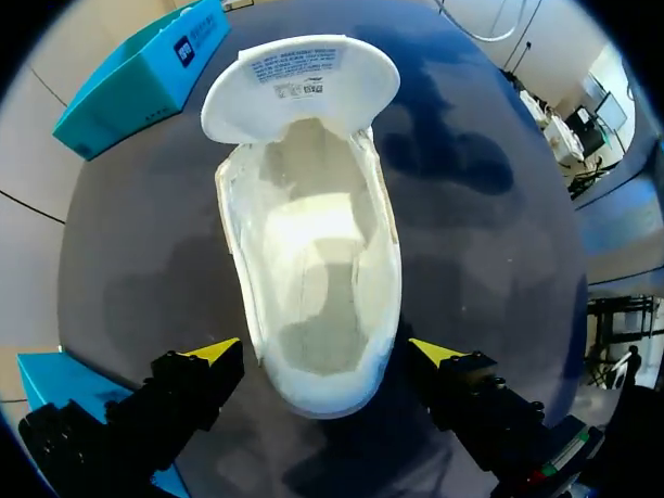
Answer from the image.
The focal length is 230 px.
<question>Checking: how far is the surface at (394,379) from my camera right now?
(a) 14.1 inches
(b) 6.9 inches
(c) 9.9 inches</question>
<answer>(b)</answer>
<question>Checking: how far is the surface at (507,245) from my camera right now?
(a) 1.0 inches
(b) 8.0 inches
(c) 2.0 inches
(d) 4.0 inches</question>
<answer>(b)</answer>
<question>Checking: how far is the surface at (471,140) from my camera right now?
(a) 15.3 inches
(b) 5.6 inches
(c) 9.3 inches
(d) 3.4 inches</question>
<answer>(c)</answer>
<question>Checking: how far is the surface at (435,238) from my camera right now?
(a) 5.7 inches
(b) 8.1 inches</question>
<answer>(b)</answer>
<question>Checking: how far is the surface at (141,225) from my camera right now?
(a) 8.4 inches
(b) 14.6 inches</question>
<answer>(a)</answer>
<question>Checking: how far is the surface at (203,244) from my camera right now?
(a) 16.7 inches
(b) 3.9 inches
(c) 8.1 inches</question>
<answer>(c)</answer>
